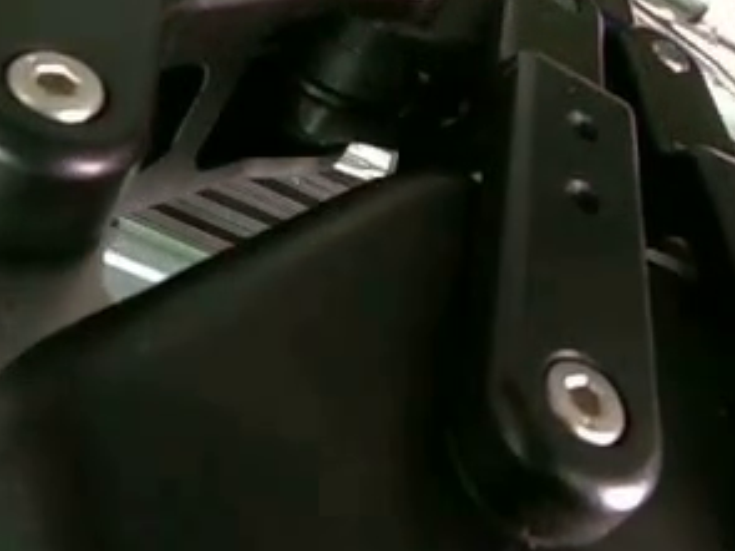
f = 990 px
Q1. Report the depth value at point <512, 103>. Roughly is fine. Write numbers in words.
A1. ten centimetres

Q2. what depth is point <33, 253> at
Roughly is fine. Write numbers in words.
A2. eight centimetres

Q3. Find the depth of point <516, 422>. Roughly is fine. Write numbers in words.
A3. seven centimetres

